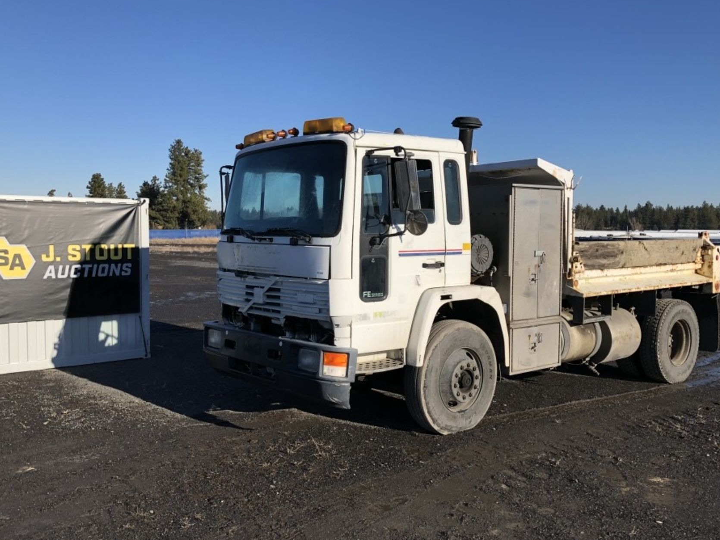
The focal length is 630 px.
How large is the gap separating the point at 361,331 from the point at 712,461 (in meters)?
3.28

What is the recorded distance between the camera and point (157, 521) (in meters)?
4.23

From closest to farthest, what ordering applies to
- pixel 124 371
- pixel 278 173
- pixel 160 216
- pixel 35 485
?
pixel 35 485 → pixel 278 173 → pixel 124 371 → pixel 160 216

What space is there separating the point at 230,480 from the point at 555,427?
3411mm

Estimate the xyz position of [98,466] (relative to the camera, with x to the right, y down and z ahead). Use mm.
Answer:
(-2186, 1649, 5214)

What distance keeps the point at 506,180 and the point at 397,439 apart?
3.34m

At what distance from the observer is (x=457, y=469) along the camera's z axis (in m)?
5.27

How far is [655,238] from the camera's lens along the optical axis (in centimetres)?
913

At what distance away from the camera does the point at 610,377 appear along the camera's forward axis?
912cm

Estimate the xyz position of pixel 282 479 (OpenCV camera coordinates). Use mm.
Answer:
(-616, 1661, 4986)

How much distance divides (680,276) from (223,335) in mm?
6630

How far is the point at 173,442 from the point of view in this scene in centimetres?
582

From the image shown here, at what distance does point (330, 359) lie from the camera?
5.27m

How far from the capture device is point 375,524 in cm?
425

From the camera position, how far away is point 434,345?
5.84 metres

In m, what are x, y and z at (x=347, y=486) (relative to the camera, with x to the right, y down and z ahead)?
(-0.10, 1.68, 4.87)

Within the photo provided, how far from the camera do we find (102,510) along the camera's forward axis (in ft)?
14.4

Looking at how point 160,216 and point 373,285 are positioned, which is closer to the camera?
point 373,285

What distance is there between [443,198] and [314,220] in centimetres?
132

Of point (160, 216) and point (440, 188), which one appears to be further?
point (160, 216)

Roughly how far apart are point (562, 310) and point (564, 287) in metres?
0.38

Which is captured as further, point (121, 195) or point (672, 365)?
point (121, 195)

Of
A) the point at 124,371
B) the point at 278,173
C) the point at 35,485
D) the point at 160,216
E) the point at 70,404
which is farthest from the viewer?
the point at 160,216
